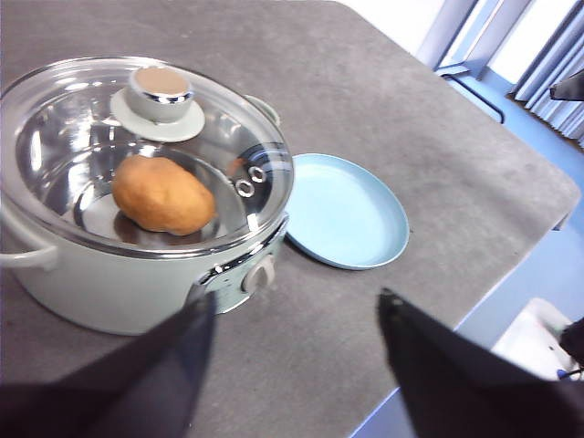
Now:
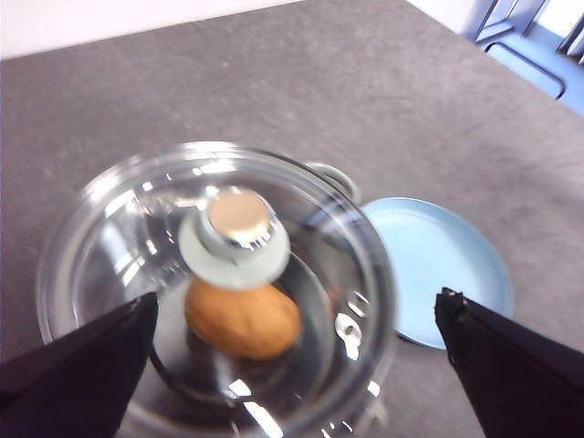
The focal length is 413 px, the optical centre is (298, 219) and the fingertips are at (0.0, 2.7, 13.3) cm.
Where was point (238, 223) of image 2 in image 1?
[161, 89]
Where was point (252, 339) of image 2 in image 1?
[168, 209]
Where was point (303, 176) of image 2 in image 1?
[227, 97]
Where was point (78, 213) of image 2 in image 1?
[31, 84]
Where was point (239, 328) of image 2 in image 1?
[157, 196]
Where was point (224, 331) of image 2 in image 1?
[144, 198]
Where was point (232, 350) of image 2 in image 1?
[151, 222]
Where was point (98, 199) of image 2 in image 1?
[50, 79]
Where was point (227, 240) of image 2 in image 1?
[148, 95]
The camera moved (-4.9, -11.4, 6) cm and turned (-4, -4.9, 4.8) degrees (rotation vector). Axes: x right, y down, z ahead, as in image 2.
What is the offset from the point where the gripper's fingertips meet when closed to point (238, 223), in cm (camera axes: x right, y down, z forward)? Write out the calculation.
In image 1: (161, 89)
Lens distortion: small
With the camera's turn undone = (161, 89) rotated by (4, 4.9, -4.8) degrees = (185, 71)
Disparity in y = 71 − 223 = -152 px
Pixels from centre = 71 − 219 = -148 px
Depth = (focal length × move down − pixels from centre × move ahead) / disparity = (413 × (-11.4) − (-148) × 6) / (-152) = (-4708.2 − (-888)) / (-152) = -3820.2 / (-152) = 25.1 cm
Right of the camera = (x − centre x) × depth / focal length = (238 − 298) × 25.1 / 413 = -3.6 cm
Down from the camera = (y − centre y) × depth / focal length = (223 − 219) × 25.1 / 413 = 0.2 cm
Offset = (right, down, depth) − fingertips = (-3.6, 0.2, 25.1) − (0.0, 2.7, 13.3) = (-3.6, -2.5, 11.8) cm
Between the fingers? no
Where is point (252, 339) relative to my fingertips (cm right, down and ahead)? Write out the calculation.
In image 1: (168, 209)
Lens distortion: small
With the camera's turn undone = (168, 209) rotated by (4, 4.9, -4.8) degrees = (204, 190)
Disparity in y = 190 − 339 = -149 px
Pixels from centre = 190 − 219 = -29 px
Depth = (focal length × move down − pixels from centre × move ahead) / disparity = (413 × (-11.4) − (-29) × 6) / (-149) = (-4708.2 − (-174)) / (-149) = -4534.2 / (-149) = 30.4 cm
Right of the camera = (x − centre x) × depth / focal length = (252 − 298) × 30.4 / 413 = -3.4 cm
Down from the camera = (y − centre y) × depth / focal length = (339 − 219) × 30.4 / 413 = 8.8 cm
Offset = (right, down, depth) − fingertips = (-3.4, 8.8, 30.4) − (0.0, 2.7, 13.3) = (-3.4, 6.1, 17.1) cm
Between the fingers? no
